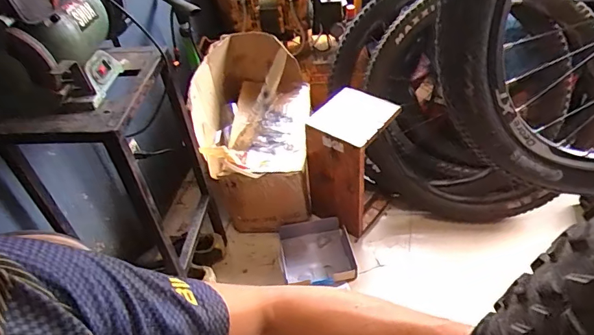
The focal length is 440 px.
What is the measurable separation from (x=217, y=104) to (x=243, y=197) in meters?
0.32

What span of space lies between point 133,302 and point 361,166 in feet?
3.16

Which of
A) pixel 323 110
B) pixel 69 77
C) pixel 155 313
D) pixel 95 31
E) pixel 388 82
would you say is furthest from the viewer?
pixel 388 82

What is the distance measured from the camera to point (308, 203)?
134.1 centimetres

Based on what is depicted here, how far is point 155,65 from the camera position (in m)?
0.89

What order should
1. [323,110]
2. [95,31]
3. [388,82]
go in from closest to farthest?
[95,31], [323,110], [388,82]

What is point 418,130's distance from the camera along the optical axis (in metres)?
1.40

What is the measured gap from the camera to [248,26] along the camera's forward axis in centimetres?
154.4

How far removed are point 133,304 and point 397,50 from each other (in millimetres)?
1199

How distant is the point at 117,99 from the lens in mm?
828

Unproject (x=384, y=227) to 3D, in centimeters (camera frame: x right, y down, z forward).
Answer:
(29.1, 19.9, 147.0)

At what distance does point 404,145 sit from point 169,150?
72.1cm

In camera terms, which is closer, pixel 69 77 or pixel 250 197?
pixel 69 77

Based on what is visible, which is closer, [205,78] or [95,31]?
[95,31]

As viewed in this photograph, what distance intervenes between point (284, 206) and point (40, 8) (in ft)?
2.77

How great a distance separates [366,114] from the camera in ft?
4.04

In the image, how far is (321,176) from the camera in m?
1.31

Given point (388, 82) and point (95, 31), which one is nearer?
point (95, 31)

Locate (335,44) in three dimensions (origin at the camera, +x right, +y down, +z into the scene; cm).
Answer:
(13.7, -43.6, 157.4)

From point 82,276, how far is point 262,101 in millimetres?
1132

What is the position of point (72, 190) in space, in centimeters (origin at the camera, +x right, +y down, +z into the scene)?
(-53.8, 5.5, 106.3)

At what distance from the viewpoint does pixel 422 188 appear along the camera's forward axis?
1.50 m

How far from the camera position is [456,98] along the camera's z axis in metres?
0.54
